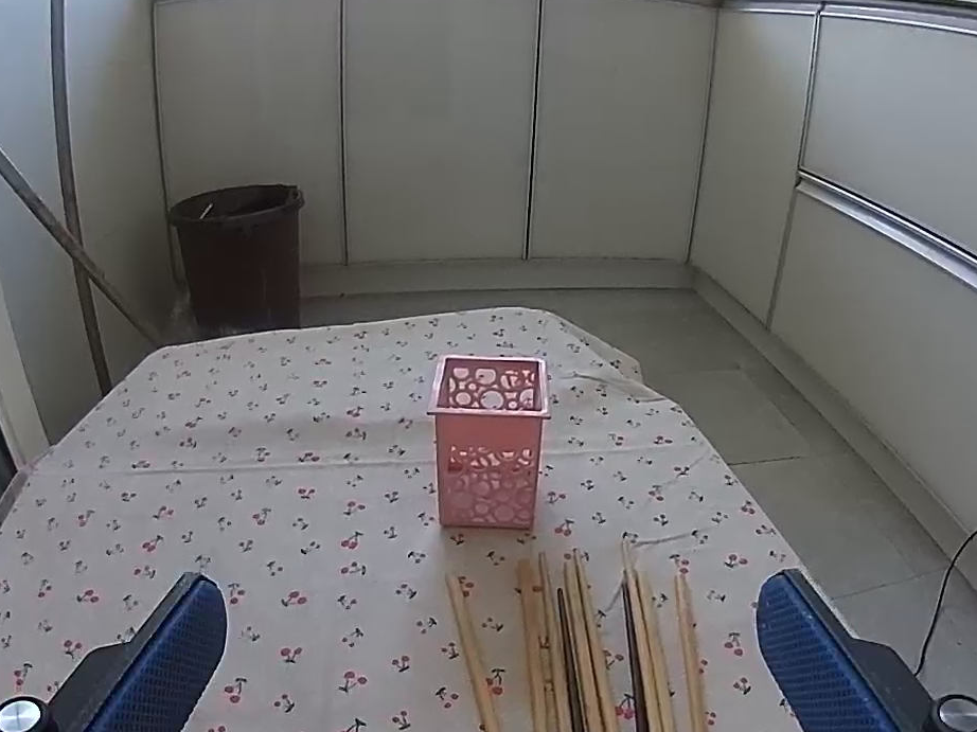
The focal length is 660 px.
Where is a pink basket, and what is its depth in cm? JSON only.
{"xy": [493, 430], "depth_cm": 41.5}
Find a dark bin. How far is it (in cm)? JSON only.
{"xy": [240, 244], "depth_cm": 104.8}
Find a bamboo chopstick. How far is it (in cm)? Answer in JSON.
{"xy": [457, 603], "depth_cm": 39.8}
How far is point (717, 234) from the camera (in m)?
1.36
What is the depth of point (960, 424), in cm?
71.5
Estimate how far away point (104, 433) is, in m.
0.54
